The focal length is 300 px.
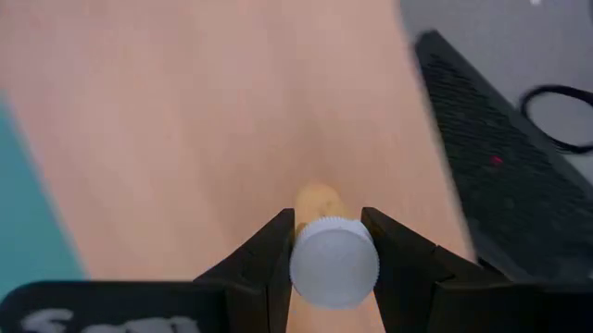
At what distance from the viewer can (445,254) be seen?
69 mm

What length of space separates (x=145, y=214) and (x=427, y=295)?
13.7 cm

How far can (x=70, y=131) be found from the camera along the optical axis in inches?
5.74

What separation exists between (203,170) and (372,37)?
10.5 cm

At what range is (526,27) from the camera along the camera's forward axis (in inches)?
40.63

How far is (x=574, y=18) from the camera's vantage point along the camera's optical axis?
3.399ft

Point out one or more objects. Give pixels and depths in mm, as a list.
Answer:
- white cap (334, 264): 84 mm

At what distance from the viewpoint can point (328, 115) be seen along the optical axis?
14.8cm

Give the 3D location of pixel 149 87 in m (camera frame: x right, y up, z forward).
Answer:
(-0.072, 0.039, 0.145)

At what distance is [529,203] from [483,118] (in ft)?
0.639

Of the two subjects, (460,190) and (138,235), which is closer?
(138,235)

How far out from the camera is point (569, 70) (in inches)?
41.31

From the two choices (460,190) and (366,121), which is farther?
(460,190)

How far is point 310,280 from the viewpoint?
8.5 cm

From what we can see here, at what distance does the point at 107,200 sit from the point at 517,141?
67.4 centimetres

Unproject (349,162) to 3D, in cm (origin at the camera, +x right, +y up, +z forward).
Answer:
(2.6, 0.3, 15.0)

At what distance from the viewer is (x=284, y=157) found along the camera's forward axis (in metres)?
0.150

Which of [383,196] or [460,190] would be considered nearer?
[383,196]
